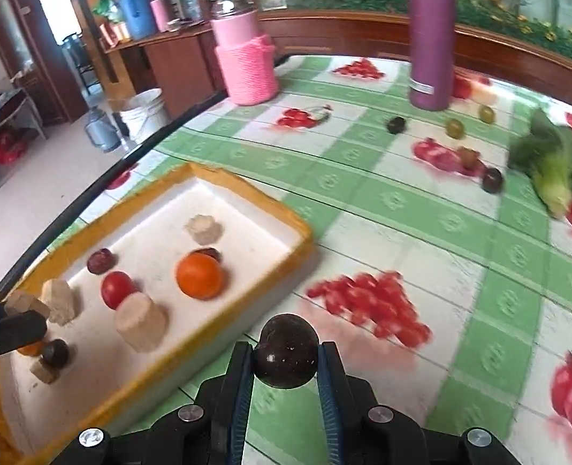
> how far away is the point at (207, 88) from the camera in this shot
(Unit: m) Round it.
1.44 meters.
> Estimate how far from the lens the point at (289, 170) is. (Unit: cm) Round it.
34 centimeters.
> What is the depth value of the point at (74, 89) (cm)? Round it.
293 centimeters.
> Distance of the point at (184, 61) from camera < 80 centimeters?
No.
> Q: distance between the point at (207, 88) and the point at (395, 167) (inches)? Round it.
54 inches.
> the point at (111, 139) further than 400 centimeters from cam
No.
